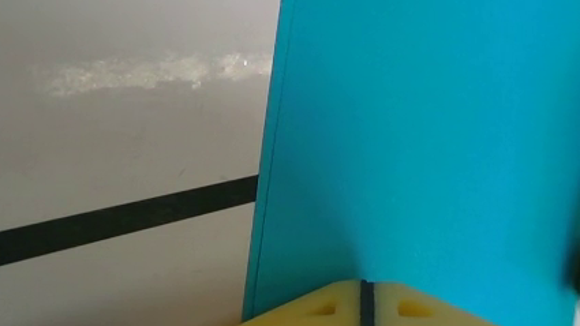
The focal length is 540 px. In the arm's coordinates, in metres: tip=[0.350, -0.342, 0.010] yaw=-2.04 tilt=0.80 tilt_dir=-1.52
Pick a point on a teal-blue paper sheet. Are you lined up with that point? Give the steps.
Teal-blue paper sheet: pixel (441, 51)
Where the gripper would land if lowered vertically: (354, 302)
Offset right in the image ≈ 0.021 m
Offset up in the image ≈ 0.044 m
Image right, in the arm's axes = (cos(yaw), sin(yaw)) = (cos(-2.04), sin(-2.04)) = (-0.452, -0.892)
Image up, in the arm's axes = (-sin(yaw), cos(yaw)) = (0.892, -0.452)
Move = offset right × image right + offset up × image up = 0.021 × (-0.452, -0.892) + 0.044 × (0.892, -0.452) = (0.030, -0.039) m
New position = tip + move = (0.350, -0.342) + (0.030, -0.039) = (0.380, -0.381) m
Distance to move = √(0.030² + (-0.039)²) = 0.049 m
Lined up (within 0.02 m)? 0.049 ≥ 0.02, so no
